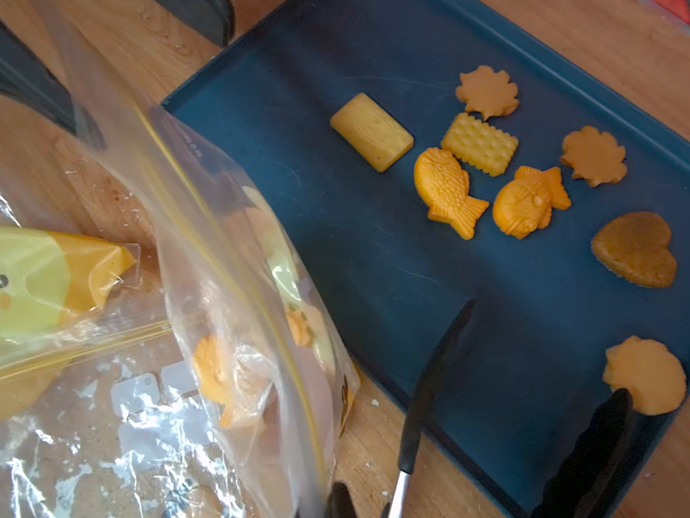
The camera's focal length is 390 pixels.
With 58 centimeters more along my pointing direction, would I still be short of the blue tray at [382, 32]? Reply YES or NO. NO
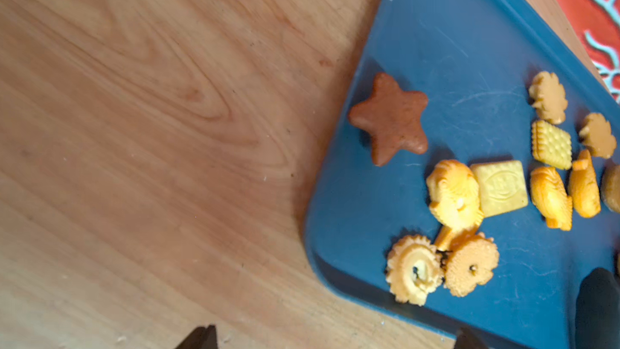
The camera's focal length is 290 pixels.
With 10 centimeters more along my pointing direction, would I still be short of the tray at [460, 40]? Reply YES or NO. YES
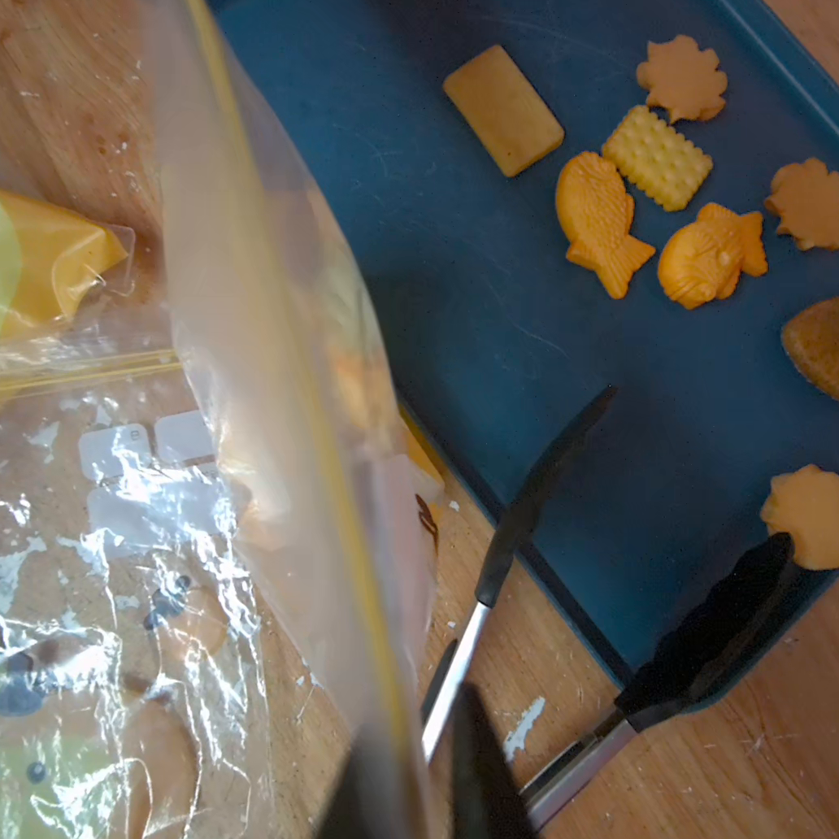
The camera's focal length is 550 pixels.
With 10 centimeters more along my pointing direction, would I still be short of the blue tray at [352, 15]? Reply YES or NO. YES
